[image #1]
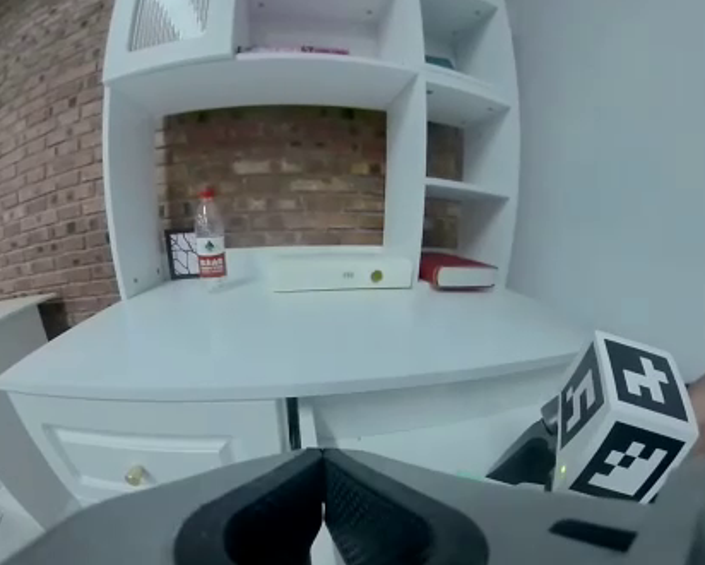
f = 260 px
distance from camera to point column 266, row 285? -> Point column 266, row 285 has a depth from the camera of 615 mm.
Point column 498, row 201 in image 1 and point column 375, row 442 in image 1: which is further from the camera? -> Of point column 498, row 201 in image 1 and point column 375, row 442 in image 1, the one with the larger depth is point column 498, row 201 in image 1.
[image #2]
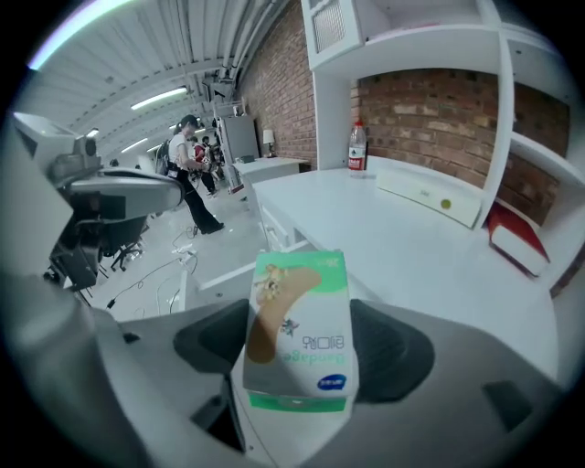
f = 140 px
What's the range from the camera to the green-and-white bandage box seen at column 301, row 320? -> From the viewpoint of this photo, the green-and-white bandage box seen at column 301, row 320 is 76 mm away.
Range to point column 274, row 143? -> Point column 274, row 143 has a depth from the camera of 1749 mm.
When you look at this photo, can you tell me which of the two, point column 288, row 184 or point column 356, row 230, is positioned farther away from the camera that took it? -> Checking point column 288, row 184 against point column 356, row 230, the farther from the camera turns out to be point column 288, row 184.
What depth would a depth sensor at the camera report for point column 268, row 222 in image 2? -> Point column 268, row 222 in image 2 appears at a camera distance of 565 mm.
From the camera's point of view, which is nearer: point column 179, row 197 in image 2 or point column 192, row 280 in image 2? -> Measured from the camera, the closer of point column 179, row 197 in image 2 and point column 192, row 280 in image 2 is point column 179, row 197 in image 2.
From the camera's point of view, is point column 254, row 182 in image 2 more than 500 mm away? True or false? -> True.
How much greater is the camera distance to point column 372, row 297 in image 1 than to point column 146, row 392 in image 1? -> The camera's distance to point column 372, row 297 in image 1 is greater than its distance to point column 146, row 392 in image 1 by 334 mm.
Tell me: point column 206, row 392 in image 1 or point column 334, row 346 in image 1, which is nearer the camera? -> Between point column 334, row 346 in image 1 and point column 206, row 392 in image 1, the nearer to the camera turns out to be point column 206, row 392 in image 1.
